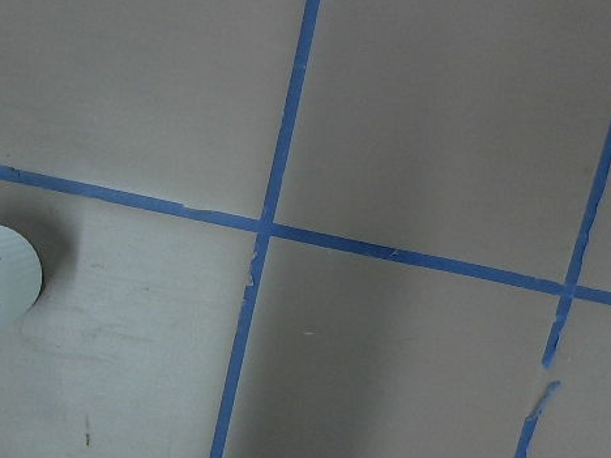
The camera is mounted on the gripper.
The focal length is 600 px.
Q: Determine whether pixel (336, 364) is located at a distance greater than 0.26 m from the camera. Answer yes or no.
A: Yes.
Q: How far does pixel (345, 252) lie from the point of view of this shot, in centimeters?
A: 46.5 cm.
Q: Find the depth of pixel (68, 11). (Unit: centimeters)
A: 43.5 cm.
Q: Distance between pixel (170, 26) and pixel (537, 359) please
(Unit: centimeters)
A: 37.8 cm.
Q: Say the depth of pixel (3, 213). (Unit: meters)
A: 0.446 m.
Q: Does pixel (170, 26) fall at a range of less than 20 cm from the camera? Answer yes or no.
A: No.
